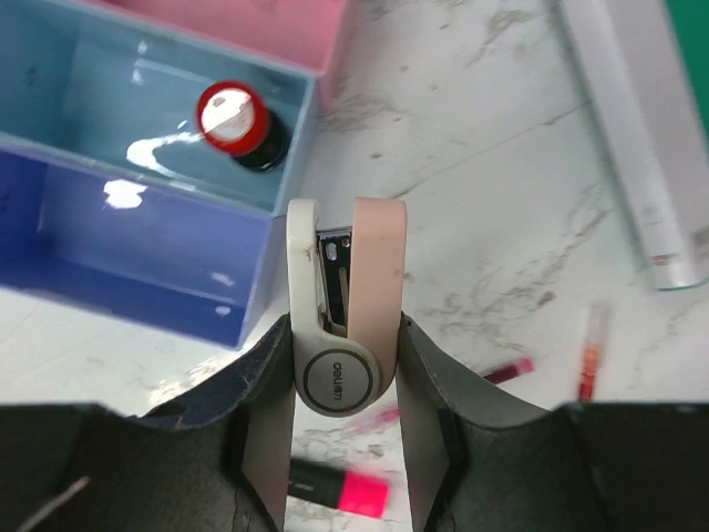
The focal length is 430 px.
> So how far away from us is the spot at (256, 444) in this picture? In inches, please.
3.1 in.
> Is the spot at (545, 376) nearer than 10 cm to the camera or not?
No.
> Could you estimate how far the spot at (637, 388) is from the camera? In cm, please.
31.3 cm.
